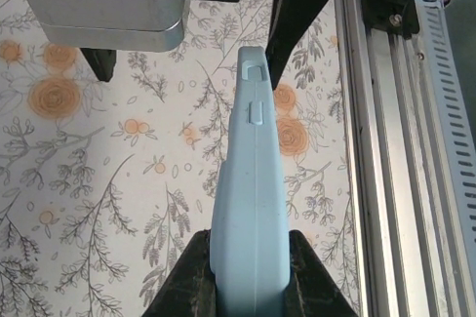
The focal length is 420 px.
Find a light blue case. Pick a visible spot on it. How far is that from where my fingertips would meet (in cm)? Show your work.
Where the fingertips would meet: pixel (248, 255), depth ≈ 9.5 cm
Light blue case: pixel (249, 231), depth ≈ 7.8 cm
Forward = object depth - fingertip depth = 7.8 - 9.5 = -1.7 cm
Right of the fingertips ≈ 0.0 cm
Down from the fingertips ≈ -1.1 cm
Distance = sqrt(forward^2 + right^2 + down^2) = sqrt((-1.7)^2 + 0.0^2 + (-1.1)^2) = 2.0 cm
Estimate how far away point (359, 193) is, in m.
0.386
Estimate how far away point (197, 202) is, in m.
0.337
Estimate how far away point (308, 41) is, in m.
0.450
